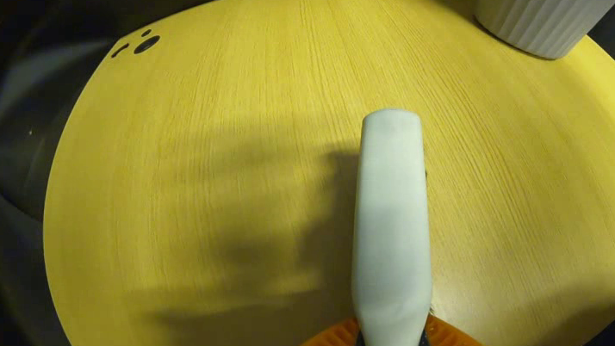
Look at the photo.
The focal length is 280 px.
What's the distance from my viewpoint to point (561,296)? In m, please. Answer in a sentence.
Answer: In camera coordinates, point (561,296) has a depth of 0.127 metres.
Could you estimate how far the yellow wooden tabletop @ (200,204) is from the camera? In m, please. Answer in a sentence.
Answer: Relative to the camera, the yellow wooden tabletop @ (200,204) sits at a depth of 0.206 metres.
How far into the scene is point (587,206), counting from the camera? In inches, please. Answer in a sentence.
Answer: The distance from the camera to point (587,206) is 6.1 inches.
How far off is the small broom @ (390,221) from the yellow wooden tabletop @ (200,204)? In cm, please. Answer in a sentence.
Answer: As the crow flies, the yellow wooden tabletop @ (200,204) to the small broom @ (390,221) is 15.2 centimetres.
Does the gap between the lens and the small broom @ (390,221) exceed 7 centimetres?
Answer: yep
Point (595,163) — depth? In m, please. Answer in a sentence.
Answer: From the lens, point (595,163) is about 0.175 metres away.
